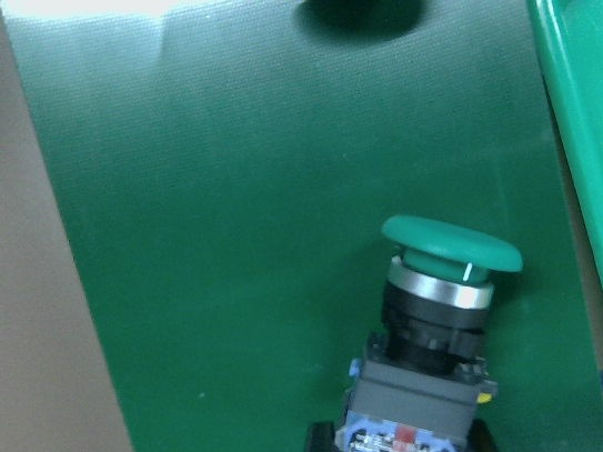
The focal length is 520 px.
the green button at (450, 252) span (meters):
0.036
